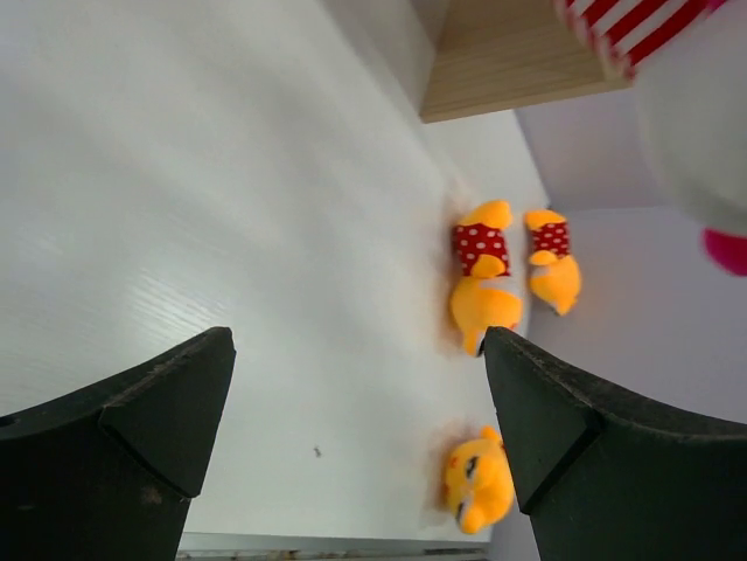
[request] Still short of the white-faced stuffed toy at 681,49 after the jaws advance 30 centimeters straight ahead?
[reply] nope
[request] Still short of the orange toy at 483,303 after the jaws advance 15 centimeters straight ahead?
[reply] yep
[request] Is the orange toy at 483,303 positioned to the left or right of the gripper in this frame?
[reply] right
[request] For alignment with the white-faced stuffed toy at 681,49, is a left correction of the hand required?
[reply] nope
